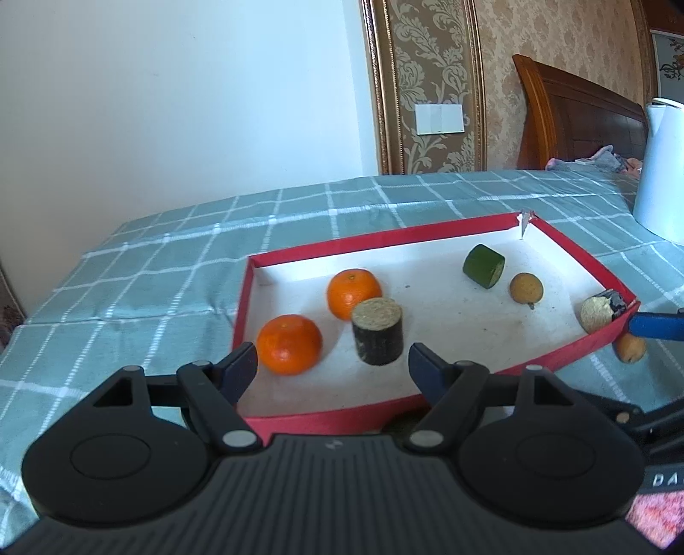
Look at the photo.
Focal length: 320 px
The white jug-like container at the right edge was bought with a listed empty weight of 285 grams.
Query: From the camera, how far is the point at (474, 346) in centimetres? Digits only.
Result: 21.5
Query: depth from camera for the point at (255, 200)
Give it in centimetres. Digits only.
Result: 57.9
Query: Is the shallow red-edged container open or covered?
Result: It is open, with its contents in plain view.
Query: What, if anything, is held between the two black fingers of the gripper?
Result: The gripper's fingers are apart and aren't holding anything.
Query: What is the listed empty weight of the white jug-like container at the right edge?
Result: Its listed empty weight is 285 grams.
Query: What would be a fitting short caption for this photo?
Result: Gripper facing a box of produce
